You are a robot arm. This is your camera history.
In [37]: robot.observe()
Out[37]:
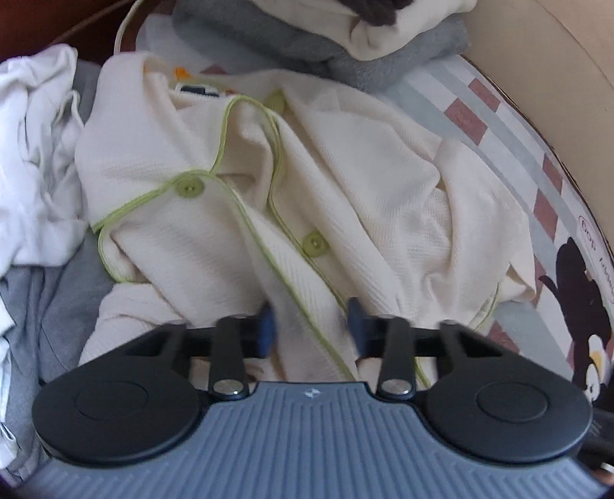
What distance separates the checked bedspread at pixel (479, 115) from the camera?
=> About 0.394 meters.
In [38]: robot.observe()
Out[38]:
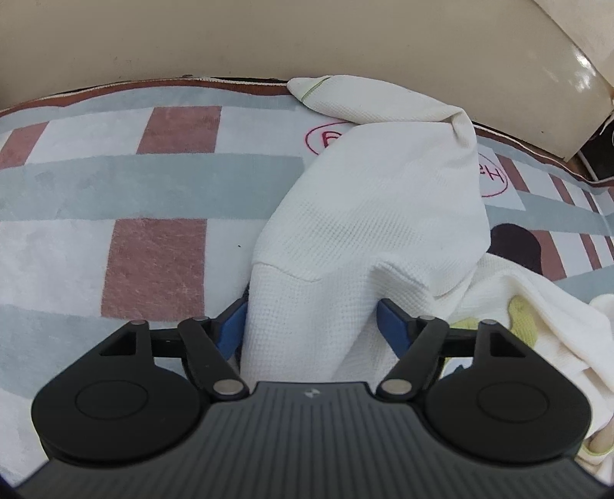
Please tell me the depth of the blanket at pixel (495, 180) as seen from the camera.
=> About 0.299 meters.
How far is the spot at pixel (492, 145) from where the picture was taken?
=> About 0.340 meters.
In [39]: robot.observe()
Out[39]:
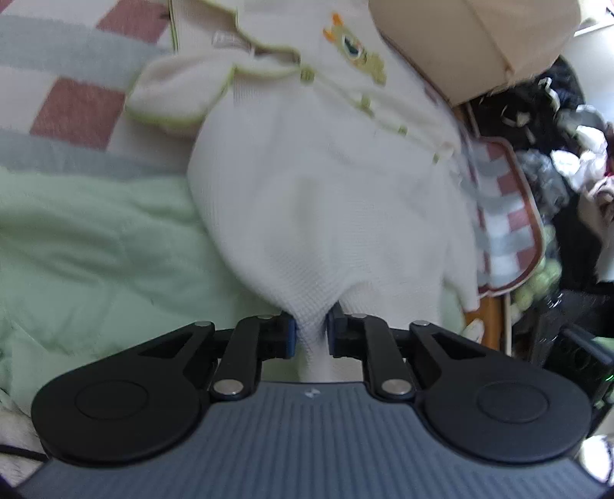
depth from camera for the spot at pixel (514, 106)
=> About 0.670 meters.
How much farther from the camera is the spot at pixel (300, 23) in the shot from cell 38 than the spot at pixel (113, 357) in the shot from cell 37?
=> 0.145 meters.
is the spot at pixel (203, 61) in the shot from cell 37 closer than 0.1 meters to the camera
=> No.
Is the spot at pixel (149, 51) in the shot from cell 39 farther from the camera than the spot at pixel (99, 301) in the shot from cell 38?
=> Yes.
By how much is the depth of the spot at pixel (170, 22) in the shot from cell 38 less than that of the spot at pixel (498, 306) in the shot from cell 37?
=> 0.105 meters.
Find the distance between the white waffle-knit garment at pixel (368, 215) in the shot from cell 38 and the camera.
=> About 0.182 meters.
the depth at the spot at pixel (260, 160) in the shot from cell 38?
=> About 0.222 meters.
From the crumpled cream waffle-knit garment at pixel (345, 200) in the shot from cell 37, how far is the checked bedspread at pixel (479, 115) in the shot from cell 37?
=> About 0.384 meters.
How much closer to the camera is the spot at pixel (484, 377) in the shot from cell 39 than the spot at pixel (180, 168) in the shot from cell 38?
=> 0.140 meters.
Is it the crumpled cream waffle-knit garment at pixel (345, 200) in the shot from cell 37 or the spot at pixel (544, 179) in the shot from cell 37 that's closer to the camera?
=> The crumpled cream waffle-knit garment at pixel (345, 200) in the shot from cell 37.
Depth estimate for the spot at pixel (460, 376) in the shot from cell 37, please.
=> About 0.063 meters.
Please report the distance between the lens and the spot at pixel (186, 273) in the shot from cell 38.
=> About 0.167 meters.
